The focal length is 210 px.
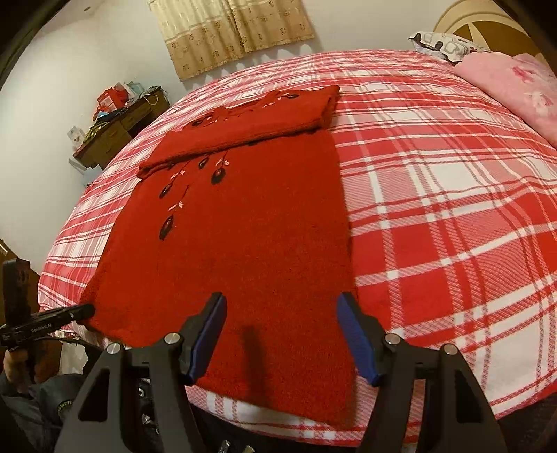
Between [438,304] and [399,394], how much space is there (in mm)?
81

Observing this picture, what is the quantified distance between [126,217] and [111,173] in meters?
0.439

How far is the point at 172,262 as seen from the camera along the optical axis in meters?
0.185

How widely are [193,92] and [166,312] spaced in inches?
57.36

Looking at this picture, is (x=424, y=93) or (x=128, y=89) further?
(x=128, y=89)

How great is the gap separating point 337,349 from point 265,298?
58 millimetres

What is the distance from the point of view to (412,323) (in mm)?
100

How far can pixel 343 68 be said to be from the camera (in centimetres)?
48.4

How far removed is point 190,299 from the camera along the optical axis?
0.154m

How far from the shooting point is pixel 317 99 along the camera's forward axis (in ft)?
0.980

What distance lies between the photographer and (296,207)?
0.579ft

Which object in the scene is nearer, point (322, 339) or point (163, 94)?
point (322, 339)

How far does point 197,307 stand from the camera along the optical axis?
14.8 cm

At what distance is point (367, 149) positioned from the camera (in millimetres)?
199

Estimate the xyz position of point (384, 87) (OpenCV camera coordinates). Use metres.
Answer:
(0.215, -0.319, 0.324)

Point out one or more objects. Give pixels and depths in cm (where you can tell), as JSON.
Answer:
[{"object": "sweater", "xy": [243, 227], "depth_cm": 18.3}, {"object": "curtain", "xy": [236, 31]}]

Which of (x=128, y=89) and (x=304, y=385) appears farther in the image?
(x=128, y=89)

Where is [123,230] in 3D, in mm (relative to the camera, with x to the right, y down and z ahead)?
(-236, -14, 257)
